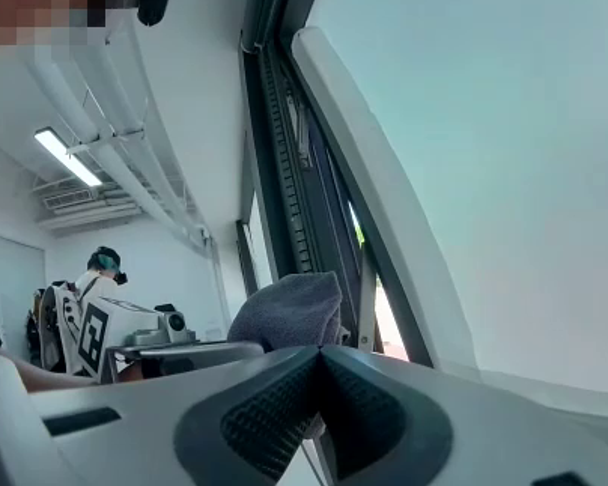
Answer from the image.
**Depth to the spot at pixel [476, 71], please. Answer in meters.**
approximately 0.155 m

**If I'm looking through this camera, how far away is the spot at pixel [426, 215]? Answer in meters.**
approximately 0.281 m

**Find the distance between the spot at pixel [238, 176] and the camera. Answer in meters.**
approximately 1.203 m

